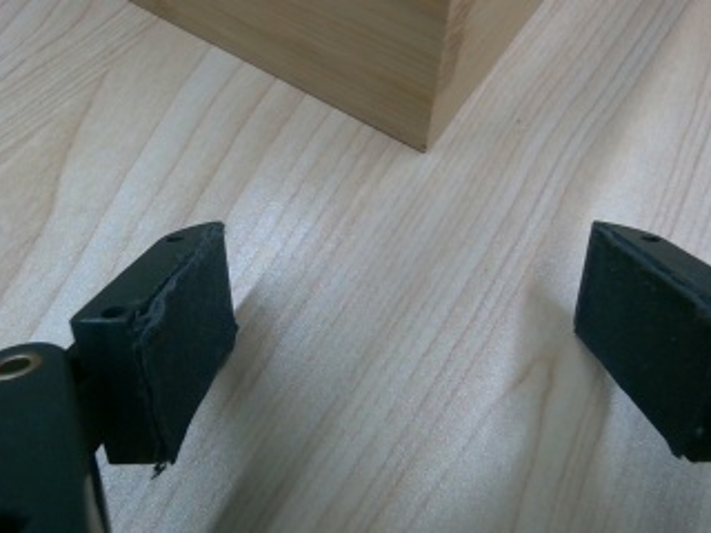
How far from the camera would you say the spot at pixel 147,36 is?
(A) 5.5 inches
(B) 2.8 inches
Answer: (A)
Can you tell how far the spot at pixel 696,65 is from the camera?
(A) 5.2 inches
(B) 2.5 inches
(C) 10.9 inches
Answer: (A)
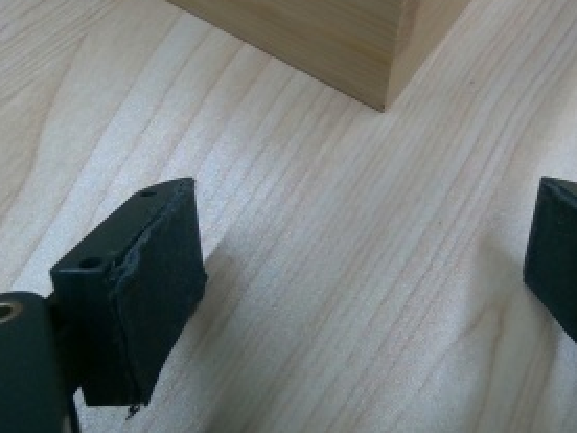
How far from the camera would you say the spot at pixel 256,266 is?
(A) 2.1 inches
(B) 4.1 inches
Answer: (B)
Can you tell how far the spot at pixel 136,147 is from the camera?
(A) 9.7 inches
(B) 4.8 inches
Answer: (B)
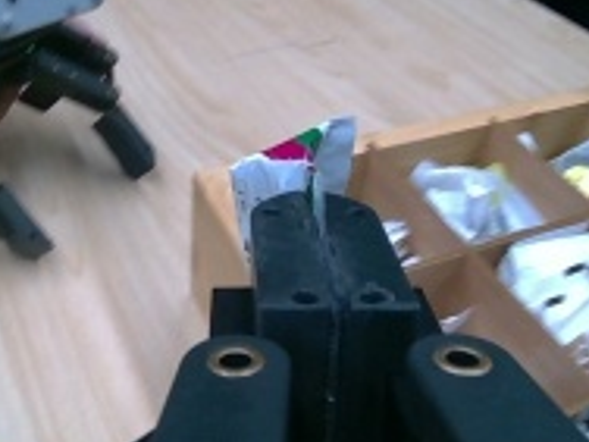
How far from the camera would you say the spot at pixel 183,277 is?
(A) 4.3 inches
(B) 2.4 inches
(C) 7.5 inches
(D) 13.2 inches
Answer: (D)
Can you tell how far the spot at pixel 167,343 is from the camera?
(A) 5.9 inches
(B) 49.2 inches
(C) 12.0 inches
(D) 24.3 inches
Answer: (C)
